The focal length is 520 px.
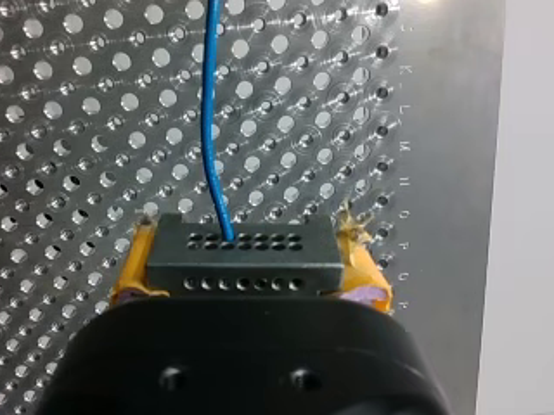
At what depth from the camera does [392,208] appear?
301 millimetres

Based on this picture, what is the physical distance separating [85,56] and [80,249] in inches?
4.32

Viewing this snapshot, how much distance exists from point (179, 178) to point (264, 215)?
0.172 feet

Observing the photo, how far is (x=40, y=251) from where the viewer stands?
0.965 feet

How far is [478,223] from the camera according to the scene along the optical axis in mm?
309

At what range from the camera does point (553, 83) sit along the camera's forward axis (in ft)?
0.950

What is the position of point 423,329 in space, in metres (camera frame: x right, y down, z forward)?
(0.092, 0.077, 0.334)

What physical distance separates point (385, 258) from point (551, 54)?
0.456 feet

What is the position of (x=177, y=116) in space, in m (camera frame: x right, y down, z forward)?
(-0.053, -0.048, 0.272)

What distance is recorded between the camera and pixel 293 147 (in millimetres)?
283

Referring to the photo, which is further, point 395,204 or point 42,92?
point 395,204

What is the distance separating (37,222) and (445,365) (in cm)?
27.0

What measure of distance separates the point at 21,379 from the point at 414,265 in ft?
0.852

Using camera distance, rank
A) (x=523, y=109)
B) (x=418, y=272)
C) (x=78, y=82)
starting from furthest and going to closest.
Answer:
(x=418, y=272) → (x=523, y=109) → (x=78, y=82)

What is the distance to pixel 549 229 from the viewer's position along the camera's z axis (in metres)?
0.324

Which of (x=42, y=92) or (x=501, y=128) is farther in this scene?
(x=501, y=128)

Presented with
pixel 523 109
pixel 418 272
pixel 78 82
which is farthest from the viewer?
pixel 418 272

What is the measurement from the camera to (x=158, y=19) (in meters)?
0.253

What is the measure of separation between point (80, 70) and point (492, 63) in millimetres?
210

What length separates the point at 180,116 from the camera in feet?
0.892

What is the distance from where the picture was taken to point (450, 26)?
26.6 cm

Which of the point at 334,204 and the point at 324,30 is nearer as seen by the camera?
the point at 324,30

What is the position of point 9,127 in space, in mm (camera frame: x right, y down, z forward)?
(-141, -43, 267)
